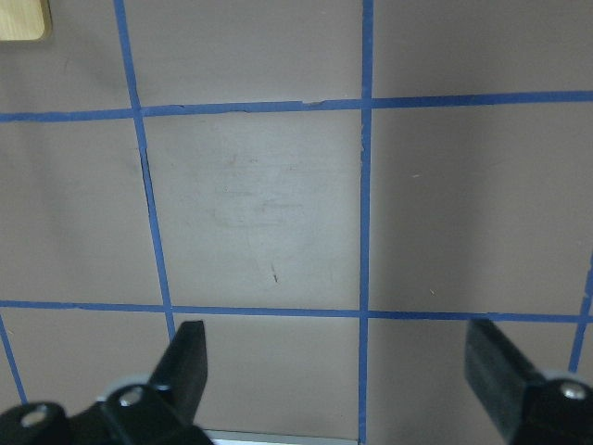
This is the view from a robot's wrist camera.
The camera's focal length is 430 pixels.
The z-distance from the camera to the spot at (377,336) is 51.7 cm.
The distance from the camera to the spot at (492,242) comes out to 46.1 cm.
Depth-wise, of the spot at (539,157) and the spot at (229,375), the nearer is the spot at (539,157).
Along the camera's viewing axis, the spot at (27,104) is 46.7 cm out.
